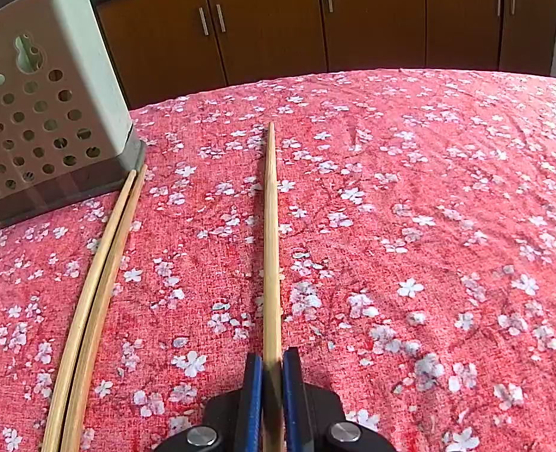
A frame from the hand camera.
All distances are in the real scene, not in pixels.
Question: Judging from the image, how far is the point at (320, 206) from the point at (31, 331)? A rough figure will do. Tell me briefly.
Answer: Around 16cm, point to point.

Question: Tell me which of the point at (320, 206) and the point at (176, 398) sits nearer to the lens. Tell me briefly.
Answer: Closer: the point at (176, 398)

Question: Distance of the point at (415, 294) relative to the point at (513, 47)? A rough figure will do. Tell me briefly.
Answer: ~172cm

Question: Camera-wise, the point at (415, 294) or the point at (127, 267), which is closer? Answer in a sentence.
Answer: The point at (415, 294) is closer to the camera.

